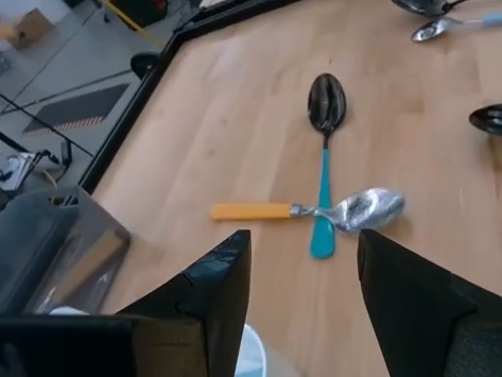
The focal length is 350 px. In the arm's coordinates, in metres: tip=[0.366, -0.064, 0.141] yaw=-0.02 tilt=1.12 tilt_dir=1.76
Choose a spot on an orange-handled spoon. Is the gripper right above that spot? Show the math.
Orange-handled spoon: pixel (293, 211)
Going straight down, the gripper lands at: (382, 365)
Error right in the image: about -0.048 m
Error up in the image: about 0.127 m
Image right, in the arm's axes = (cos(yaw), sin(yaw)) = (cos(-0.02), sin(-0.02)) = (1.000, -0.020)
Image up, in the arm's axes = (-sin(yaw), cos(yaw)) = (0.020, 1.000)
Move = error right * image right + error up * image up = -0.048 * (1.000, -0.020) + 0.127 * (0.020, 1.000) = (-0.045, 0.128) m
New position = tip + move = (0.366, -0.064) + (-0.045, 0.128) = (0.321, 0.064) m
Length of the move = sqrt((-0.045)^2 + 0.128^2) = 0.136 m
Lined up (within 0.02 m)? 0.136 >= 0.02, so no
